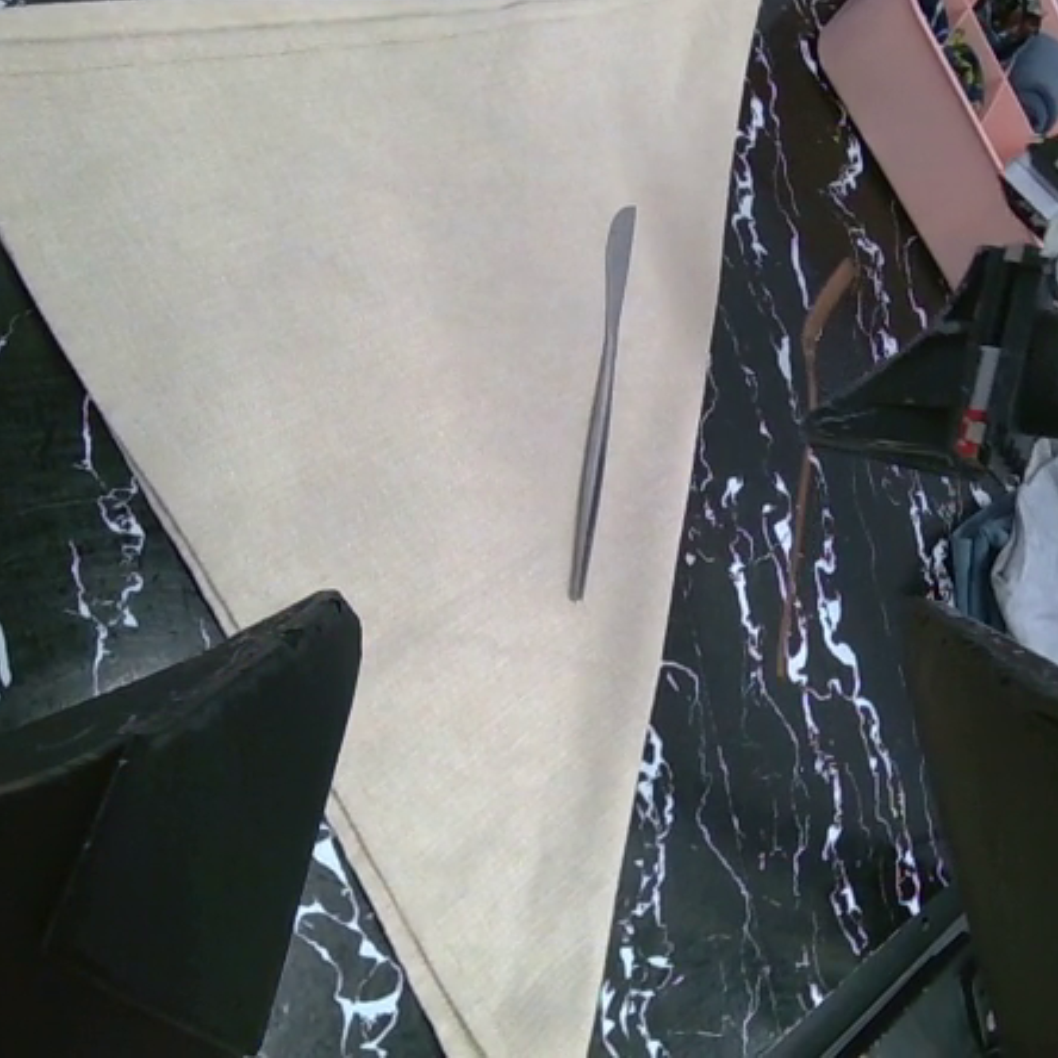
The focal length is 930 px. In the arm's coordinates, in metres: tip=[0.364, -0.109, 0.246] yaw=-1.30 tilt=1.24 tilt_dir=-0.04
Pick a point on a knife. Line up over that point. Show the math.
Knife: at (620, 237)
Where the gripper would land: (187, 672)
Offset right in the image ~ 0.183 m
Offset up in the image ~ 0.234 m
Image right, in the arm's axes = (cos(yaw), sin(yaw)) = (cos(-1.30), sin(-1.30)) = (0.267, -0.964)
Image up, in the arm's axes = (-sin(yaw), cos(yaw)) = (0.964, 0.267)
Move = offset right * image right + offset up * image up = 0.183 * (0.267, -0.964) + 0.234 * (0.964, 0.267) = (0.274, -0.114) m
New position = tip + move = (0.364, -0.109) + (0.274, -0.114) = (0.638, -0.223) m
Distance to move = sqrt(0.274**2 + (-0.114)**2) = 0.297 m
Lined up before moving (within 0.02 m)? 0.297 >= 0.02, so no
